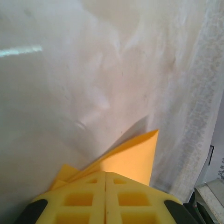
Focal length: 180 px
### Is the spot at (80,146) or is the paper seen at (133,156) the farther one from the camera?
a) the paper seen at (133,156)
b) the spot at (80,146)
a) the paper seen at (133,156)

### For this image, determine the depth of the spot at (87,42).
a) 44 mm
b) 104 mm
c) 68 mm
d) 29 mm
c) 68 mm

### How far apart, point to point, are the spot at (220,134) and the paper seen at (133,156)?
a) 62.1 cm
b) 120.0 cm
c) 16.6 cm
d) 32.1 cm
a) 62.1 cm

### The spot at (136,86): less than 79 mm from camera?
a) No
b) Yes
a) No

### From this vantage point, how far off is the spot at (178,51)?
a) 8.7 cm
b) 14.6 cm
b) 14.6 cm

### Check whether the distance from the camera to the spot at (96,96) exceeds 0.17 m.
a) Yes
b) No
b) No

